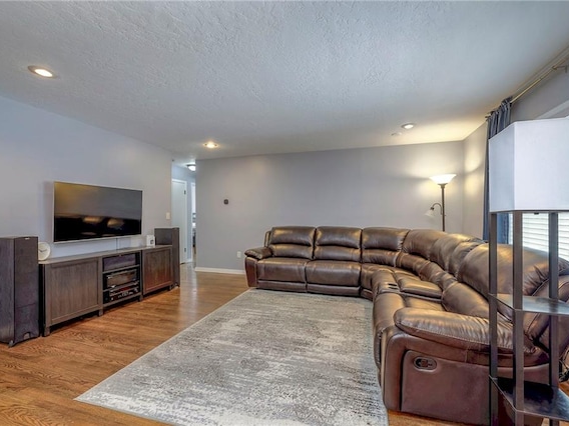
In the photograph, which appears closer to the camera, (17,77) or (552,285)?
(552,285)

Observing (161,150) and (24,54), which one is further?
(161,150)

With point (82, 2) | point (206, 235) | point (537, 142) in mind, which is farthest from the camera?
point (206, 235)

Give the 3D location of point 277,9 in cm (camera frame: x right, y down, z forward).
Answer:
(-4, -115, 155)

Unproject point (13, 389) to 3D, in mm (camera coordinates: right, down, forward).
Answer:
(-1872, 1221, 1900)

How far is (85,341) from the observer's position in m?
2.62

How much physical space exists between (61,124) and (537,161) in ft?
14.4

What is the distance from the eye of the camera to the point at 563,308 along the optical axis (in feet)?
4.13

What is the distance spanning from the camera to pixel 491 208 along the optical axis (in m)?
1.46

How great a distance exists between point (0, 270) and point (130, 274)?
134 centimetres

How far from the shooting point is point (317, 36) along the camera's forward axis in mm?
1804

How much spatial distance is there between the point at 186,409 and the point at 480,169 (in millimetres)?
4246

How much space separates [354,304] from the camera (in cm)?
363

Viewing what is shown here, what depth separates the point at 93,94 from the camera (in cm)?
267

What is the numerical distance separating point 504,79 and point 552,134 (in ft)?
5.32

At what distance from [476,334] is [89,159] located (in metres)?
4.41

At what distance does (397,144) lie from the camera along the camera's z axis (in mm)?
4739

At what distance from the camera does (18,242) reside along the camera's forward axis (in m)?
2.57

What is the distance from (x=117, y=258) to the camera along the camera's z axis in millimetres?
3614

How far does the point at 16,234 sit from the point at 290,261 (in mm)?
3260

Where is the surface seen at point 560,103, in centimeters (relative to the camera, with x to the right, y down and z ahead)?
(214, -85, 214)

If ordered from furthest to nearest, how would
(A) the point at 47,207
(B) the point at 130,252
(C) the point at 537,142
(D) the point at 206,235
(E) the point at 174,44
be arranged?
(D) the point at 206,235 → (B) the point at 130,252 → (A) the point at 47,207 → (E) the point at 174,44 → (C) the point at 537,142
